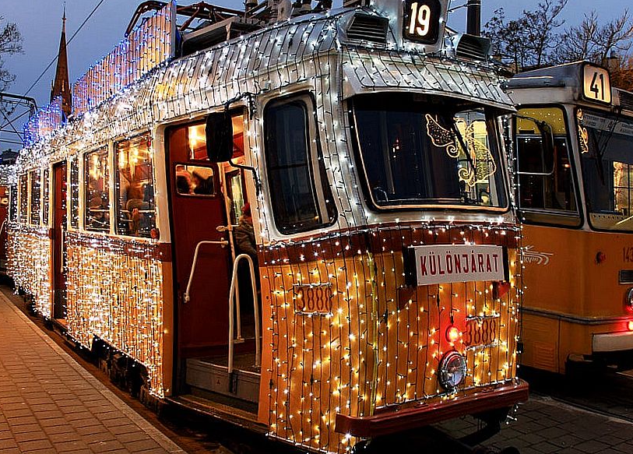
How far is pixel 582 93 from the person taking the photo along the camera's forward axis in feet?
25.3

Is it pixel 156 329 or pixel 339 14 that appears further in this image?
pixel 156 329

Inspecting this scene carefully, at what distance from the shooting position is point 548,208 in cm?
785

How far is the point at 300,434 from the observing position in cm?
458

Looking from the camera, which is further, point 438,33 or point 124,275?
point 124,275

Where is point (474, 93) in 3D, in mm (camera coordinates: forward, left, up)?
(4871, -1106, 932)

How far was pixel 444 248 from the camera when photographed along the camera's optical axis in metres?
4.53

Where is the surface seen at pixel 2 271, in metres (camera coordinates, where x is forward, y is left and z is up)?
(18.91, 8.47, -1.20)

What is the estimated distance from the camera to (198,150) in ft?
21.6

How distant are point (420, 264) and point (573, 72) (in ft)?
14.7

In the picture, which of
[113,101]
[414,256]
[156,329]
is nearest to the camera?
[414,256]

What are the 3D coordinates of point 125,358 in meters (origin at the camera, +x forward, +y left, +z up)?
(7.44, 2.02, -1.39)

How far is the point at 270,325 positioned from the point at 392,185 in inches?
50.5

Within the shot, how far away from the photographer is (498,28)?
19633 millimetres

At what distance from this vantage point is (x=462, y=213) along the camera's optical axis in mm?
4735

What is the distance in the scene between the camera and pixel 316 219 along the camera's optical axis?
4.53m

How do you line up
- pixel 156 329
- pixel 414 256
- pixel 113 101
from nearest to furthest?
pixel 414 256
pixel 156 329
pixel 113 101

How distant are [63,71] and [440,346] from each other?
42544mm

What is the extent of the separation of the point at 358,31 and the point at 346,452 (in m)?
2.64

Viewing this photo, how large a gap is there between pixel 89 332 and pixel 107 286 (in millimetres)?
1289

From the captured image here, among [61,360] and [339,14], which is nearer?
[339,14]

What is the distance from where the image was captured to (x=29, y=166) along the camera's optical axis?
12660 millimetres

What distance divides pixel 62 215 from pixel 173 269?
16.5 ft
